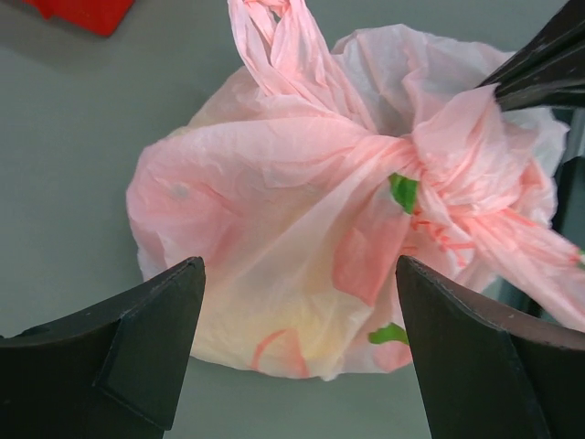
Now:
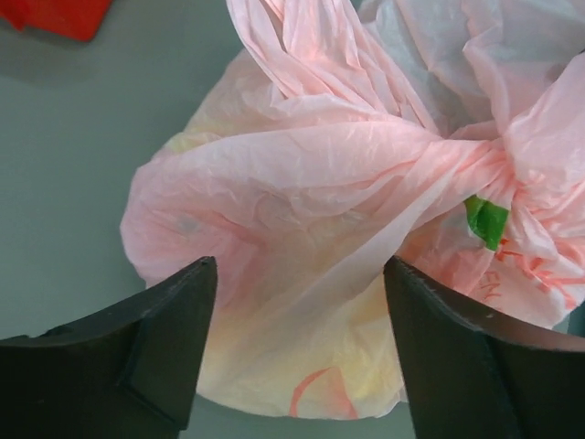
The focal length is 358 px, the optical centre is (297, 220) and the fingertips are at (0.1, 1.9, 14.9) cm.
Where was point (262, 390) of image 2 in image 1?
[231, 341]
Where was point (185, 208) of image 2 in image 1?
[181, 178]
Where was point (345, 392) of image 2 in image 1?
[299, 352]
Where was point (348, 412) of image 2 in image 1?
[301, 371]
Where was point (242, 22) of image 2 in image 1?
[242, 42]
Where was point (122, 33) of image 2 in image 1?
[140, 32]
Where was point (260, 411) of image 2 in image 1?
[227, 360]
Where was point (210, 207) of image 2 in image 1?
[201, 178]
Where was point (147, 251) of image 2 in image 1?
[146, 211]
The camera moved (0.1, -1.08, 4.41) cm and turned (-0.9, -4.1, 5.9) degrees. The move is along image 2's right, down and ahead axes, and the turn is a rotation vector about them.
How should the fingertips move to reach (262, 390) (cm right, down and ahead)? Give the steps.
In image 1: (231, 341)
Lens distortion: small
With the camera's turn undone = (231, 341) rotated by (0.9, 4.1, -5.9) degrees = (270, 338)
Shift in y = 338 - 390 = -52 px
Pixels from centre = 338 - 220 = 118 px
Depth = (focal length · move down - pixels from centre · move ahead) / shift = (358 · (-1.08) - 118 · 4.41) / (-52) = (-386.64 - 520.38) / (-52) = -907.02 / (-52) = 17.4 cm
Right of the camera = (x - centre x) · depth / focal length = (262 - 297) · 17.4 / 358 = -1.7 cm
Down from the camera = (y - centre y) · depth / focal length = (390 - 220) · 17.4 / 358 = 8.3 cm
From the fingertips = (right, down, depth) - fingertips = (-1.7, 8.3, 17.4) - (0.1, 1.9, 14.9) = (-1.8, 6.4, 2.5) cm
Between the fingers? no
